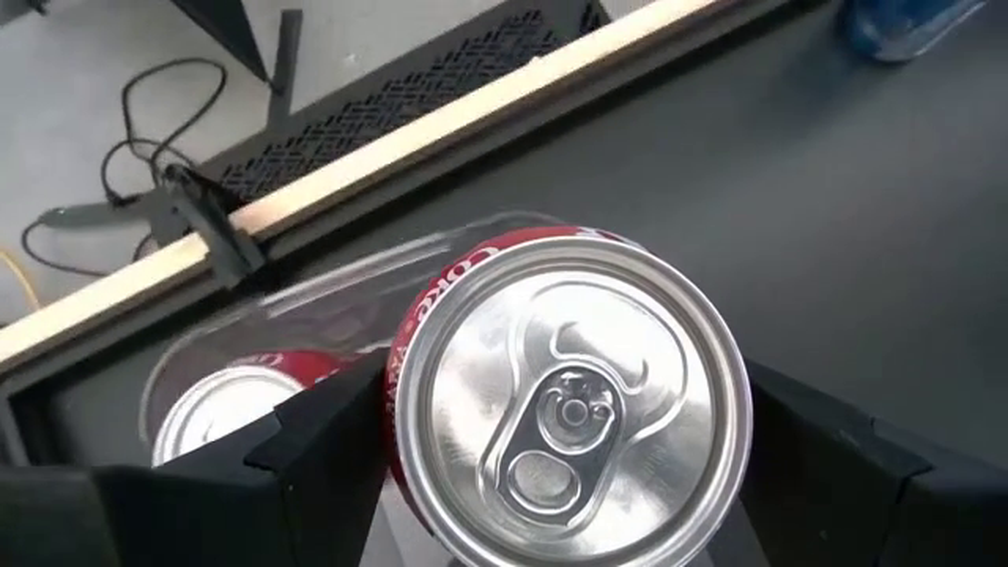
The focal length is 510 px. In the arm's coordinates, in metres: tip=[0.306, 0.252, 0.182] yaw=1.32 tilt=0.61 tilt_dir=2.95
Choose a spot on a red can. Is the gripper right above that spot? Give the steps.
Red can: at (567, 413)
Spot straight below the gripper: (556, 377)
Gap right in the image ≈ 0.000 m
Gap up in the image ≈ -0.008 m
Image right, in the arm's axes = (cos(yaw), sin(yaw)) = (cos(1.32), sin(1.32)) = (0.248, 0.969)
Image up, in the arm's axes = (-sin(yaw), cos(yaw)) = (-0.969, 0.248)
Move = gap right × image right + gap up × image up = 0.000 × (0.248, 0.969) + (-0.008) × (-0.969, 0.248) = (0.008, -0.002) m
New position = tip + move = (0.306, 0.252) + (0.008, -0.002) = (0.314, 0.250) m
Distance to move = √(0.008² + (-0.002)²) = 0.008 m
Lined up (within 0.02 m)? 0.008 < 0.02, so yes
